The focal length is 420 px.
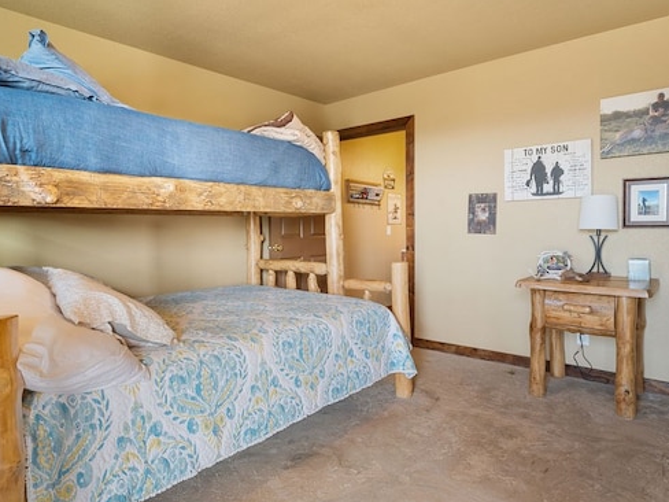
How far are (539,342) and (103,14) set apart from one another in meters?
3.34

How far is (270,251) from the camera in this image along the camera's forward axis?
3.87 m

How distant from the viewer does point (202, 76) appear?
3439 mm

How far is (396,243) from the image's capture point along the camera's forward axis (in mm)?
5507

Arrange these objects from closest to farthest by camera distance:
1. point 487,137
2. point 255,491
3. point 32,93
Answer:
point 32,93, point 255,491, point 487,137

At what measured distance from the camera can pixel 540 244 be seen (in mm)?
3162

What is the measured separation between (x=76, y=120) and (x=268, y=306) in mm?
1331

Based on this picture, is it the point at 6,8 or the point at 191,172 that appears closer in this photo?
the point at 191,172

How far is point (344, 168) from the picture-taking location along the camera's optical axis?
4.89 m

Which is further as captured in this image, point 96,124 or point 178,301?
point 178,301

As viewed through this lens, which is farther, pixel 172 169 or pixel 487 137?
pixel 487 137

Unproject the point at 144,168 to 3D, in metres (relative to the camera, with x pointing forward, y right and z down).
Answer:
(1.81, -0.81, -0.35)

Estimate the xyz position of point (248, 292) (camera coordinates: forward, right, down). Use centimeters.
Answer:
(303, -61, 30)

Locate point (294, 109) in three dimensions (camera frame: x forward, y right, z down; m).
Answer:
(4.21, -0.40, -1.42)

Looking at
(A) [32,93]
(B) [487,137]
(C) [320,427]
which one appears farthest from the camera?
(B) [487,137]

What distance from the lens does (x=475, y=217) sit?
3473 mm

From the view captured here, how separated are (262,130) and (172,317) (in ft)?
3.71

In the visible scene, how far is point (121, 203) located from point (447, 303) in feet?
9.10

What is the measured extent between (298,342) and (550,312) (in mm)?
1639

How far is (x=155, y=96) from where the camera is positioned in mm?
3167

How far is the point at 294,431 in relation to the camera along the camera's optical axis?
7.54ft

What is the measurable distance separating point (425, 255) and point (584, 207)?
138 centimetres

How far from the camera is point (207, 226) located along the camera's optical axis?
3.50 meters
